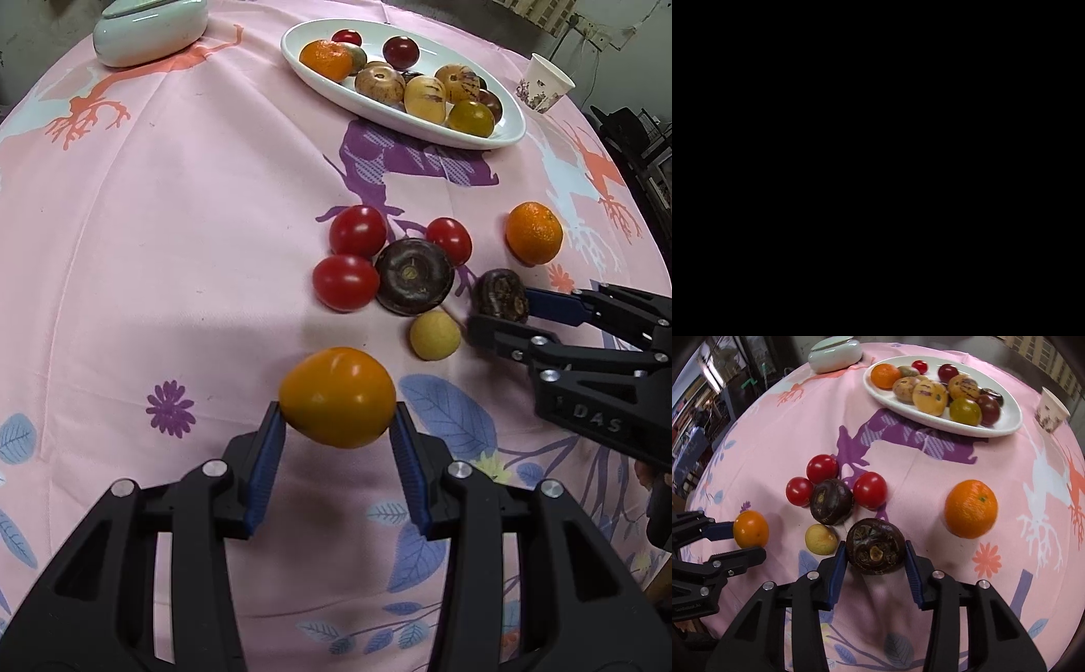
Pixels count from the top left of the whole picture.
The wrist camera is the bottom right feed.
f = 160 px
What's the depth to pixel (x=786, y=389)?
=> 10.5 inches.
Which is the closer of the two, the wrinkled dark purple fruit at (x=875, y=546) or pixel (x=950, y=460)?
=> The wrinkled dark purple fruit at (x=875, y=546).
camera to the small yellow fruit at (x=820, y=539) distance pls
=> 4.6 inches.
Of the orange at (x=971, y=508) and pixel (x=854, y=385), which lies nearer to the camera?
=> The orange at (x=971, y=508).
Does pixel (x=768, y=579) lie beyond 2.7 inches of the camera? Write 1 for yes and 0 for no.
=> 1
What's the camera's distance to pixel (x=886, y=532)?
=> 4.3 inches.
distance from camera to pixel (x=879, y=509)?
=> 5.5 inches.
